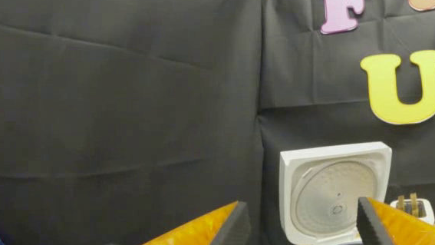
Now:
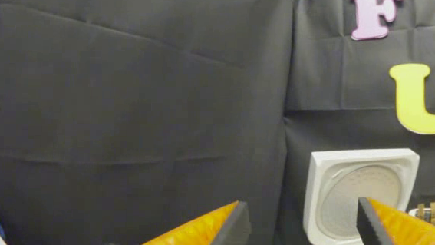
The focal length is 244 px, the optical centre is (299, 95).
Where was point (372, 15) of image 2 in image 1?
[341, 8]
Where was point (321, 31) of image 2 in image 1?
[290, 27]
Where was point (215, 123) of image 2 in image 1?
[187, 126]
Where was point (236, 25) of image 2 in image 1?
[203, 27]
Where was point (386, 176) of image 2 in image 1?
[359, 171]
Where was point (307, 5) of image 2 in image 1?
[275, 2]
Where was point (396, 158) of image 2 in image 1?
[367, 153]
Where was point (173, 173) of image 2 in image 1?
[150, 179]
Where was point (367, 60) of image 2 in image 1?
[338, 53]
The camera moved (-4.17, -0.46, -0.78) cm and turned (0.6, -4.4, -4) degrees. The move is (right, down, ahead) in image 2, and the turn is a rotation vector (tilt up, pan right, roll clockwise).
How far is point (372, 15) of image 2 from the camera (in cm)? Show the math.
Same point in image 1: (341, 8)
Lens distortion: too large to triangulate
Estimated depth ≈ 117.7 cm
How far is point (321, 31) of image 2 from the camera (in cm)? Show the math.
Same point in image 1: (290, 27)
Lens distortion: too large to triangulate
Estimated depth ≈ 132.4 cm
